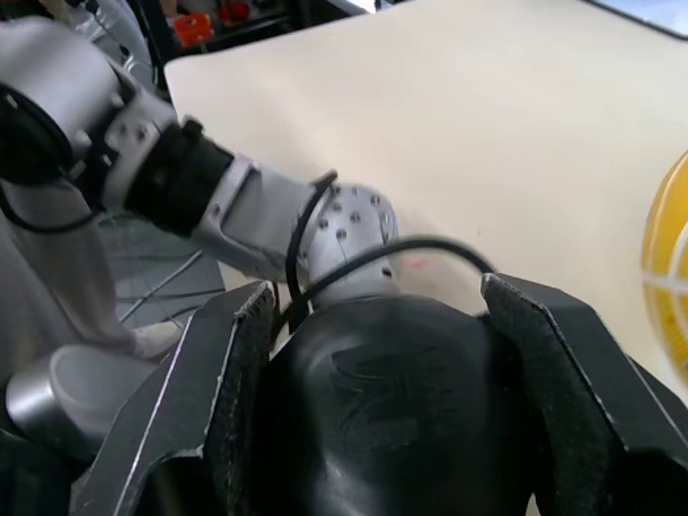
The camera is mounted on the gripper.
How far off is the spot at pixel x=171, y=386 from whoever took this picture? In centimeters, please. Around 6.4 cm.
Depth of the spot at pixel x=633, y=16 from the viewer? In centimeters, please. Around 59.0 cm.
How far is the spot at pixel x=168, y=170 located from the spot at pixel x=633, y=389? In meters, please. Around 0.244 m.
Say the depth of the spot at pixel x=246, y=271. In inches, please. Around 11.4 in.
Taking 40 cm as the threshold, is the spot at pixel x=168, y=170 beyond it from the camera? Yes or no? No.
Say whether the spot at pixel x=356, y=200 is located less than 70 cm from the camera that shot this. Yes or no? Yes.
